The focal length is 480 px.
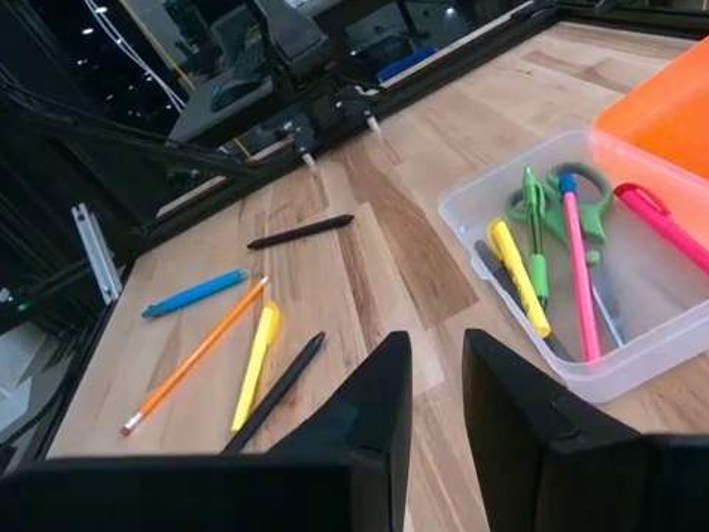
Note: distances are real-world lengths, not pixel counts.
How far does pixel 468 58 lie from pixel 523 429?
0.731 metres

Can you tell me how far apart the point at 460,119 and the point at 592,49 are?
6.88 inches

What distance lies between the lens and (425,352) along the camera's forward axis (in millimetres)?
316

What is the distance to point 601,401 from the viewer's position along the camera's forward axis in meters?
0.227

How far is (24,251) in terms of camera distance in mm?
2773

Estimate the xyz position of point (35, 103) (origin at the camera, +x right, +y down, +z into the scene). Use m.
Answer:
(-0.421, -0.215, 0.660)

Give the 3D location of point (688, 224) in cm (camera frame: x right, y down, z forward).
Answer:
(20.2, -2.5, 27.6)

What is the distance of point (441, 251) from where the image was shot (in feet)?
1.286

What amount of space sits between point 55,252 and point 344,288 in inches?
116.45

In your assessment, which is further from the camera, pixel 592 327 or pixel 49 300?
pixel 49 300

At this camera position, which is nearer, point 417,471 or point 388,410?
point 388,410

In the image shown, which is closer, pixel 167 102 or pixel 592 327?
pixel 592 327

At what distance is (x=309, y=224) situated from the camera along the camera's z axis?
55.7cm

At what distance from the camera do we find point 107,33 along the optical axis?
318.3 cm

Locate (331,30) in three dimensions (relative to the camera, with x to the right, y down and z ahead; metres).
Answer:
(-0.045, -0.480, 0.983)

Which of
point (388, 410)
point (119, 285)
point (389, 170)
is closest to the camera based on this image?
point (388, 410)

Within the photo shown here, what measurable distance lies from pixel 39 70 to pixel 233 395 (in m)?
3.072

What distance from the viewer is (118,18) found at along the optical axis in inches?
127.81

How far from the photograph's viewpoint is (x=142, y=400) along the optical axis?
0.443 meters

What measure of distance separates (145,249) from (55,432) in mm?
346

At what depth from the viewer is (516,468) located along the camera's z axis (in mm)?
68

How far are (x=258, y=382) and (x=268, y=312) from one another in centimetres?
7.3

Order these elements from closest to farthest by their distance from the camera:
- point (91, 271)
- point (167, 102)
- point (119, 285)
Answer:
1. point (119, 285)
2. point (91, 271)
3. point (167, 102)
